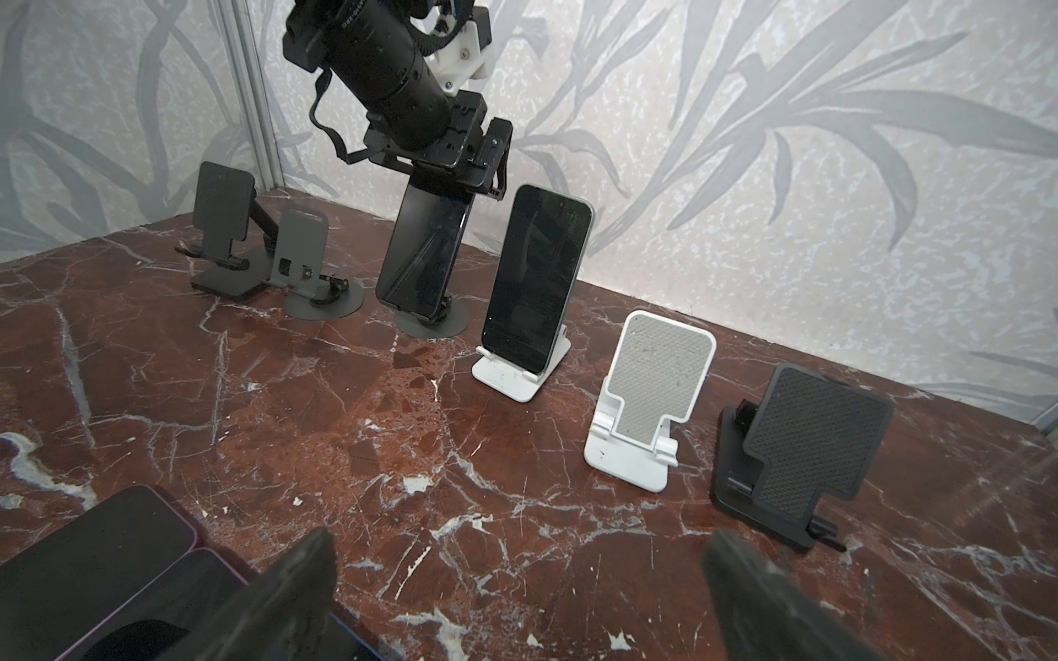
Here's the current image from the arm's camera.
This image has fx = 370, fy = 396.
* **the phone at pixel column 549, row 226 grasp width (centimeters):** 6.9
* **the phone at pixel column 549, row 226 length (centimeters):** 14.3
